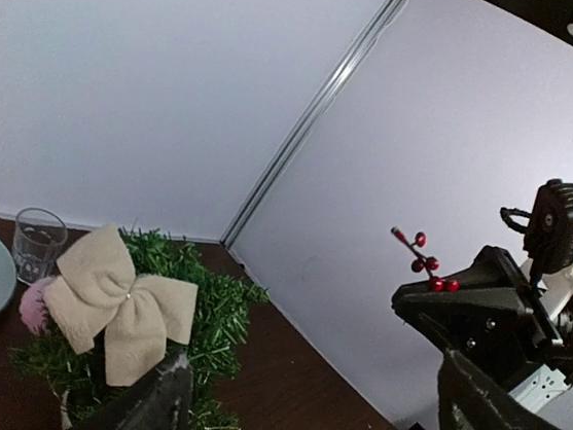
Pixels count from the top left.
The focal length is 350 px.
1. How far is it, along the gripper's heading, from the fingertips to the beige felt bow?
6.2 centimeters
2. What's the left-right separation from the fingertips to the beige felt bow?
12.1 centimeters left
